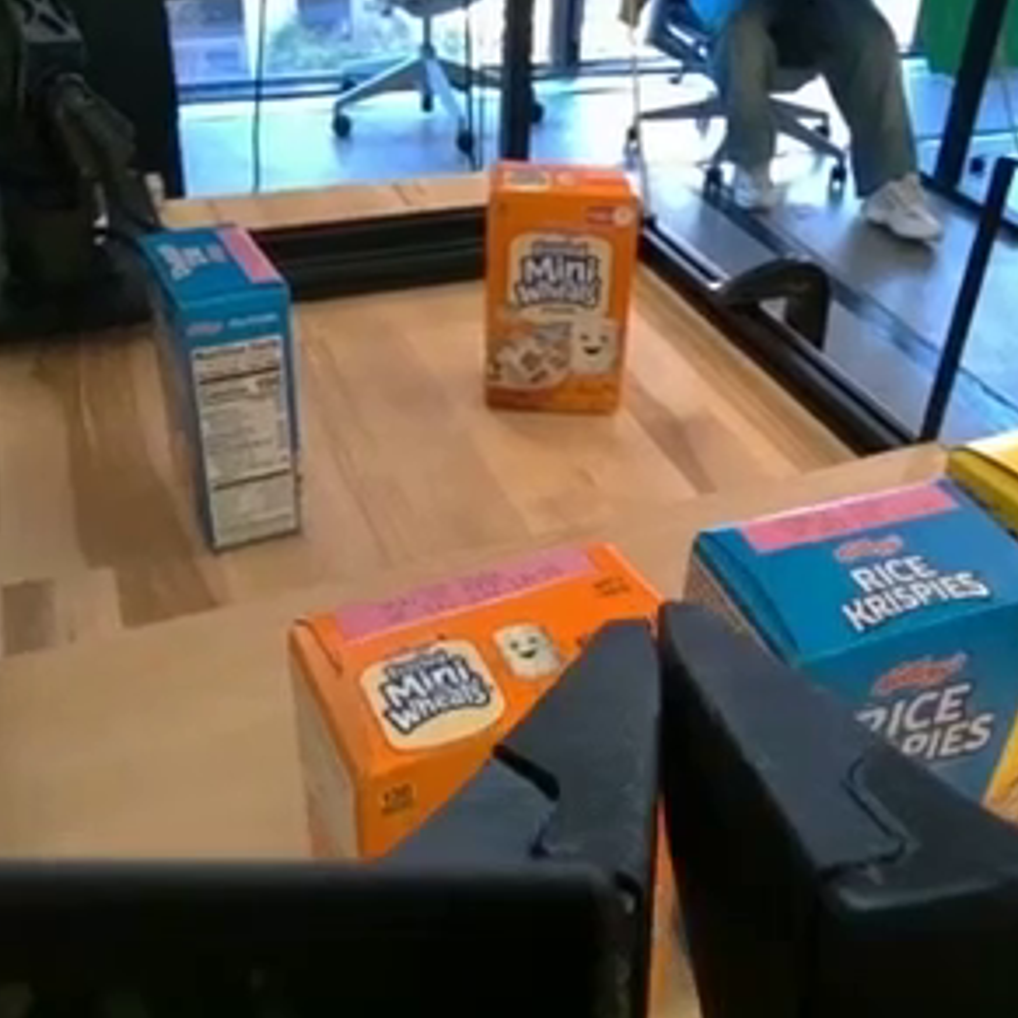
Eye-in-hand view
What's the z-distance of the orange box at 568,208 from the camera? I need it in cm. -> 55.1cm
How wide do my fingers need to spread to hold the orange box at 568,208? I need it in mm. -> 72mm
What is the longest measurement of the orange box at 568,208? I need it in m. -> 0.124m
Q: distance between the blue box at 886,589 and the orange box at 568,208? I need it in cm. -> 35.0cm
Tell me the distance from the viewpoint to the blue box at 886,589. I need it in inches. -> 9.4in
